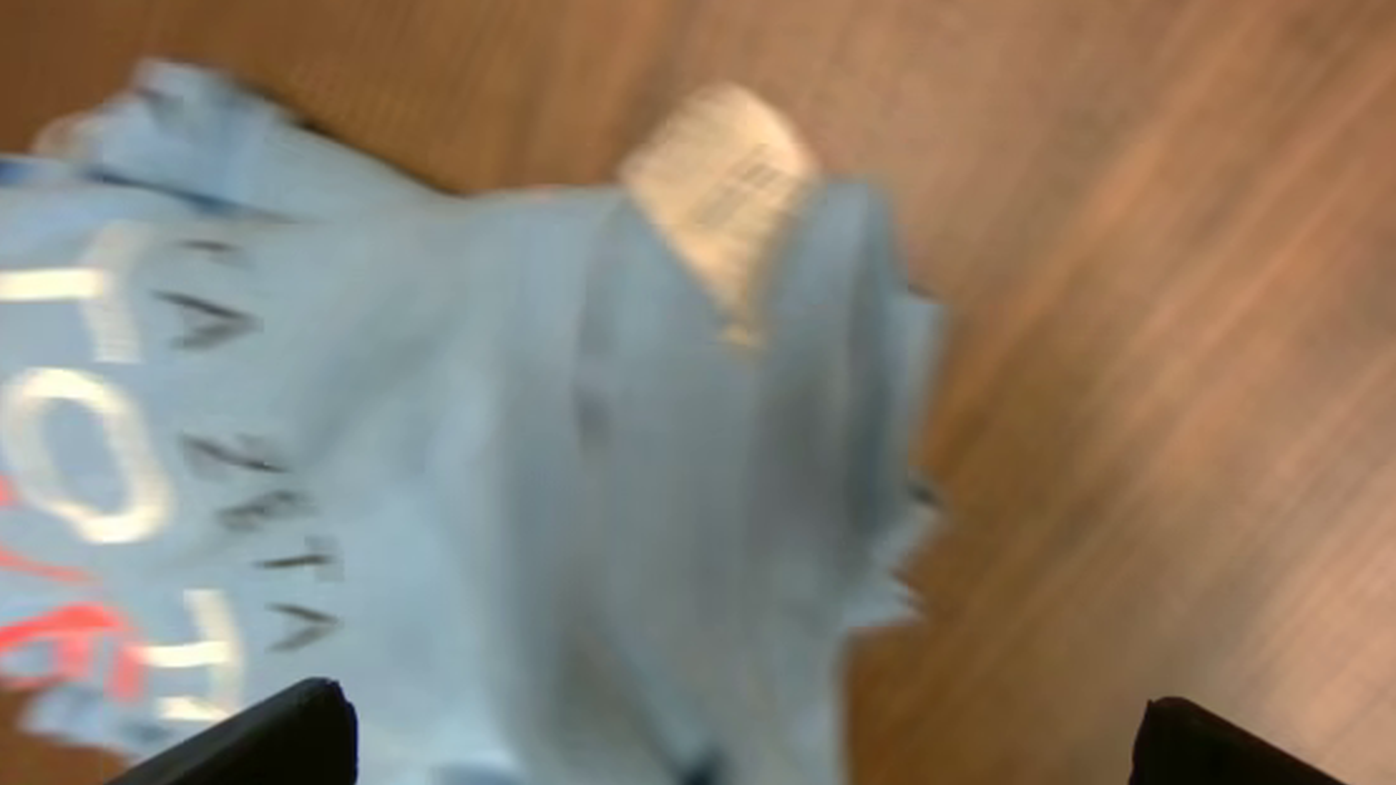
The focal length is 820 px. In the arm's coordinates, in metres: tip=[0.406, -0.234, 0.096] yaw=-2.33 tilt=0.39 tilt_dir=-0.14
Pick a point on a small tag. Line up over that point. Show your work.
Small tag: at (723, 174)
Spot straight below the gripper: (846, 527)
Gap right in the picture ≈ -0.030 m
Gap up in the picture ≈ 0.079 m
Picture right, in the arm's axes = (cos(yaw), sin(yaw)) = (cos(-2.33), sin(-2.33)) = (-0.688, -0.725)
Picture up, in the arm's axes = (-sin(yaw), cos(yaw)) = (0.725, -0.688)
Move = gap right × picture right + gap up × picture up = -0.030 × (-0.688, -0.725) + 0.079 × (0.725, -0.688) = (0.078, -0.033) m
New position = tip + move = (0.406, -0.234) + (0.078, -0.033) = (0.484, -0.267) m
Distance to move = √(0.078² + (-0.033)²) = 0.085 m
Lined up to begin with (within 0.02 m)? 0.085 ≥ 0.02, so no
